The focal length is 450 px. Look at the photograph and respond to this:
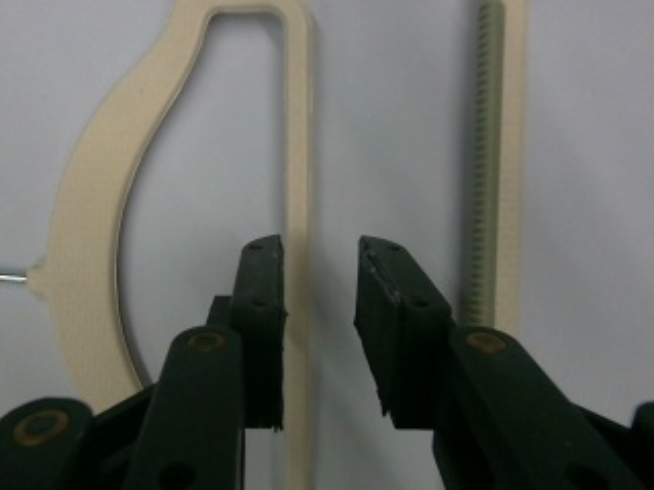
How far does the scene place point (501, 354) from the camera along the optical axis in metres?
0.067

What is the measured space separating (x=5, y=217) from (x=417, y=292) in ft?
0.361

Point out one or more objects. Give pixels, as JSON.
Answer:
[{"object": "wooden hanger", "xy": [90, 205]}]

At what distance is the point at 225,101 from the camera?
11.8cm

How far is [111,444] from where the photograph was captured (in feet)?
0.189

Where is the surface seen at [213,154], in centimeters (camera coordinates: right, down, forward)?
(-3.1, -2.5, 11.9)

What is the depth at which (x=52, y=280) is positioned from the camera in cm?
11.4

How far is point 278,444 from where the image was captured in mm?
126

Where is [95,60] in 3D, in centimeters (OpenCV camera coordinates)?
(-6.2, -5.0, 11.3)

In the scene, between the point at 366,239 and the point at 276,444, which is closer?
the point at 366,239

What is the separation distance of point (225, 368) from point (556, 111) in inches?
4.65

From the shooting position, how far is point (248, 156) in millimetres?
120

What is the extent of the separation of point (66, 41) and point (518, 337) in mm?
149

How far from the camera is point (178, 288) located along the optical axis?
0.120 metres

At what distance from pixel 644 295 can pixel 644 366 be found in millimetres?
21

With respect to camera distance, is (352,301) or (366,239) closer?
(366,239)

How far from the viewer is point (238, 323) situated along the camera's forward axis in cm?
6.9

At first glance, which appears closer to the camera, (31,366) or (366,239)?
(366,239)
